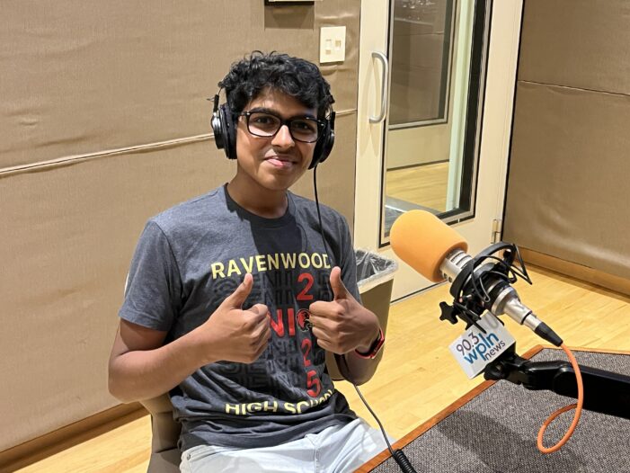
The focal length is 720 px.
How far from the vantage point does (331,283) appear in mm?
1172

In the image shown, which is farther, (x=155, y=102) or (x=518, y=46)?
(x=518, y=46)

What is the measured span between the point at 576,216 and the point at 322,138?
105 inches

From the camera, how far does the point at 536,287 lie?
141 inches

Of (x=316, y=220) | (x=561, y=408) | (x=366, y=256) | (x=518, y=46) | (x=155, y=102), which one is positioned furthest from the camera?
(x=518, y=46)

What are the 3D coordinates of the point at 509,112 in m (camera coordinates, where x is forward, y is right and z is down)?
(3.68, 1.00, -0.64)

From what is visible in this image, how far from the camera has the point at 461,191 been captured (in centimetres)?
363

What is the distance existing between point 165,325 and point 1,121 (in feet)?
3.36

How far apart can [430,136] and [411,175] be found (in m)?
0.22

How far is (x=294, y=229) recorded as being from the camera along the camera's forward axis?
1338 millimetres

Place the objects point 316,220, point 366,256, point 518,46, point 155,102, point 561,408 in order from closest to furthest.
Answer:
point 561,408, point 316,220, point 155,102, point 366,256, point 518,46

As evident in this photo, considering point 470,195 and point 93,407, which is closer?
point 93,407

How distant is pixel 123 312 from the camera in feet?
3.90

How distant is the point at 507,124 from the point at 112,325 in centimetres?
231

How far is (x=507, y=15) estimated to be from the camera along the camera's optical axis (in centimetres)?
345

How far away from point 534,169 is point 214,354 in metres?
2.96

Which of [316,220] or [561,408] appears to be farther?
[316,220]

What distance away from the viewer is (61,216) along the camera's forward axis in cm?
211

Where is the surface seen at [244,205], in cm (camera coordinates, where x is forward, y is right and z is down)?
(131, -13, -6)

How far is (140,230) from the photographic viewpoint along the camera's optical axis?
2297 millimetres

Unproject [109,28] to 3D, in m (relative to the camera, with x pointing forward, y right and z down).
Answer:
(2.05, -0.59, -0.60)

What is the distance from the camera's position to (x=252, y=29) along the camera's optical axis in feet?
7.81

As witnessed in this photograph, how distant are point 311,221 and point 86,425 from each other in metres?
1.43
